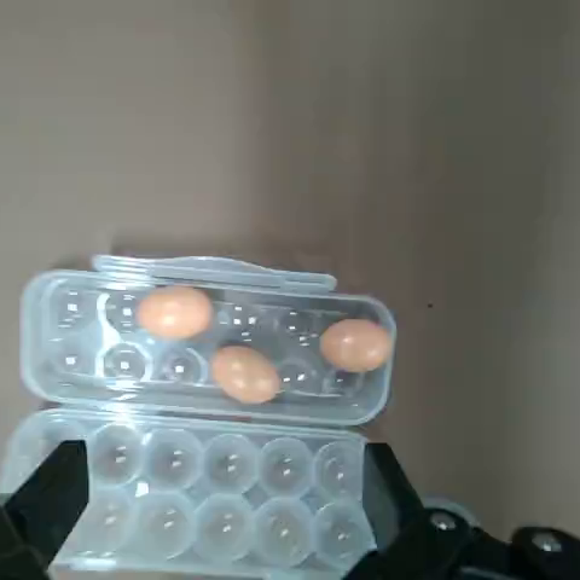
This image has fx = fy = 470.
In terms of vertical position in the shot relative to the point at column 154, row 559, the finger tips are further up.
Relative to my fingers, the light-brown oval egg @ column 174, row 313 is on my left.
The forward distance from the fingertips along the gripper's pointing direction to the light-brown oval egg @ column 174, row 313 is 8.0 in.
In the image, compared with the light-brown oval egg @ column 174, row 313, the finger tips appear lower.
